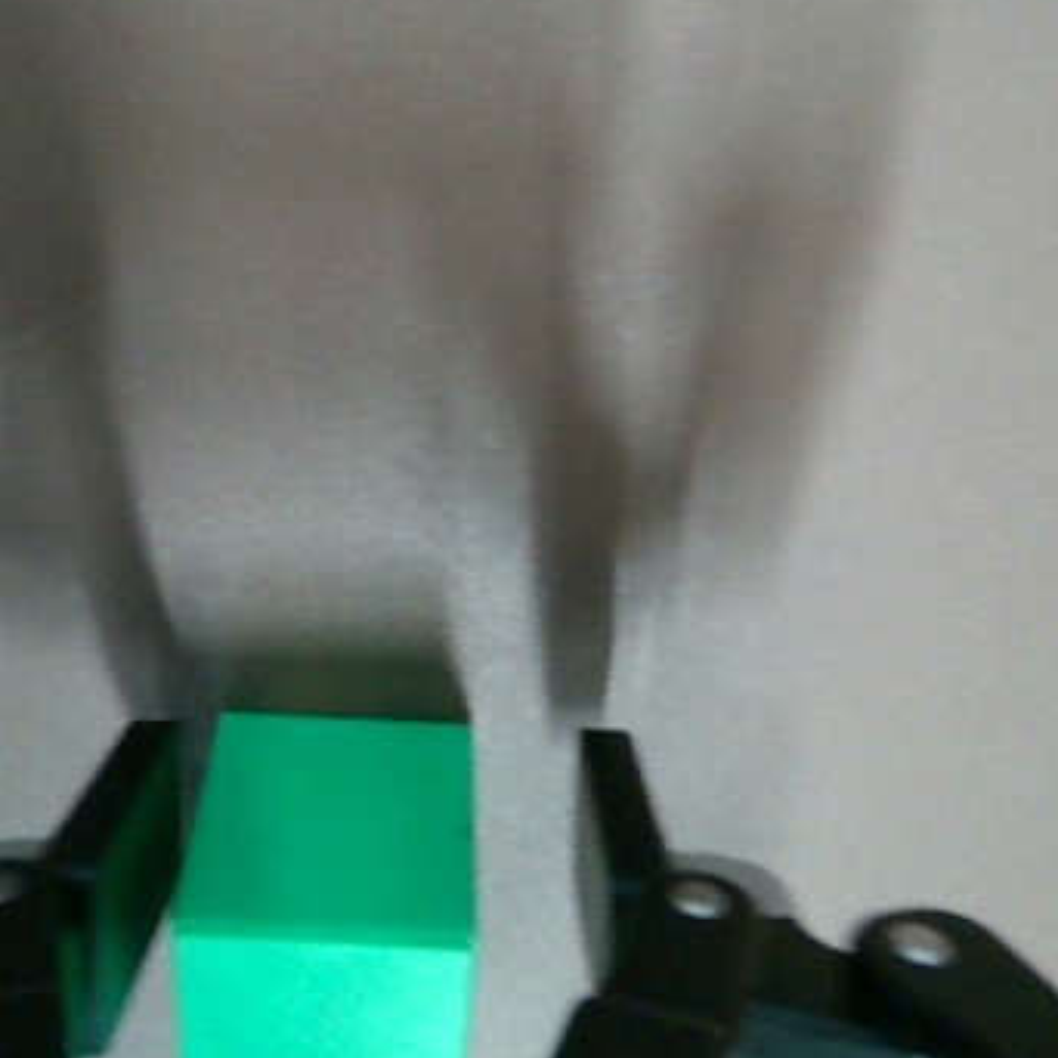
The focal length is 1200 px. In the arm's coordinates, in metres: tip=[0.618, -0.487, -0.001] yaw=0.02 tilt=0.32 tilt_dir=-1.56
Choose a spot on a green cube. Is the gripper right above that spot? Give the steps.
Green cube: at (332, 901)
Spot straight below the gripper: (376, 840)
Offset right in the picture ~ -0.003 m
Offset up in the picture ~ 0.016 m, ignoring height (the point only appears below the landing spot because of the viewpoint)
Picture right, in the arm's axes = (cos(yaw), sin(yaw)) = (cos(0.02), sin(0.02)) = (1.000, 0.020)
Picture up, in the arm's axes = (-sin(yaw), cos(yaw)) = (-0.020, 1.000)
Move = offset right * picture right + offset up * picture up = -0.003 * (1.000, 0.020) + 0.016 * (-0.020, 1.000) = (-0.003, 0.016) m
Target = tip + move = (0.618, -0.487) + (-0.003, 0.016) = (0.615, -0.471) m
Length of the move = sqrt((-0.003)**2 + 0.016**2) = 0.016 m
Lined up (within 0.02 m)? 0.016 < 0.02, so yes
